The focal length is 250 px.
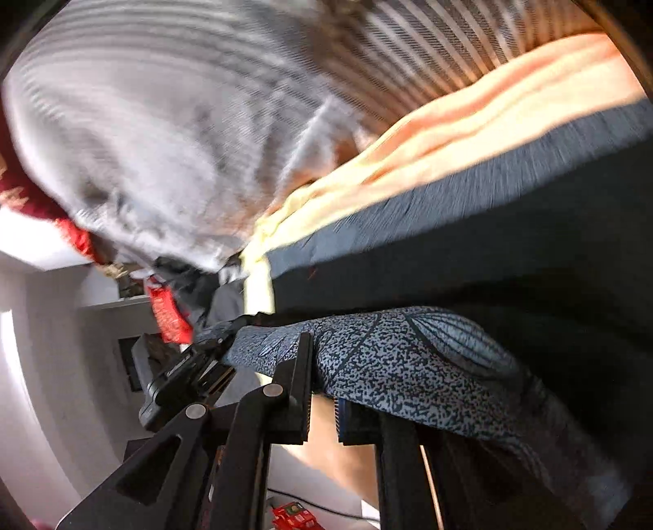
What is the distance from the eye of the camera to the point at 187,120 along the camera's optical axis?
6.96 inches

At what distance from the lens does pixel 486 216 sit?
14.1cm

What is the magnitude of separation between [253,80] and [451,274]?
0.666 feet

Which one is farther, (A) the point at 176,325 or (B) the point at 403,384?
(A) the point at 176,325

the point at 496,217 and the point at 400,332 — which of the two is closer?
the point at 400,332

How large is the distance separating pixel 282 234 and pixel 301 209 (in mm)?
72

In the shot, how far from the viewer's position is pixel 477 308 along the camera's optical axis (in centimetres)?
14.6

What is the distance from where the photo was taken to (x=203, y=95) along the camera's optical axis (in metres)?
0.151

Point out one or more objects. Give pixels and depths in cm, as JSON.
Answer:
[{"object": "red cushion", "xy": [169, 314], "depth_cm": 128.7}, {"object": "sheet", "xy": [469, 135], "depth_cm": 14.7}, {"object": "pants", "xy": [408, 359], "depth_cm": 8.3}]

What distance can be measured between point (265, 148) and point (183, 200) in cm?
18.6

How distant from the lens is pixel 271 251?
0.399 m

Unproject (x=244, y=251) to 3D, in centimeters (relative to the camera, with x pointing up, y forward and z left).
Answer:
(5.4, 50.2, 16.1)

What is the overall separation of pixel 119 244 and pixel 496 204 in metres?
0.920

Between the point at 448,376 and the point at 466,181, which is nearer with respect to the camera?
the point at 448,376

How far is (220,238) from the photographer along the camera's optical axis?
44.5cm

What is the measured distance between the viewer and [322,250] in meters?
0.289

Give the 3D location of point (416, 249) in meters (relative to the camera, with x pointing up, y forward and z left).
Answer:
(0.022, 0.191, -0.076)

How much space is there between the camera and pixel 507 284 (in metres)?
0.128
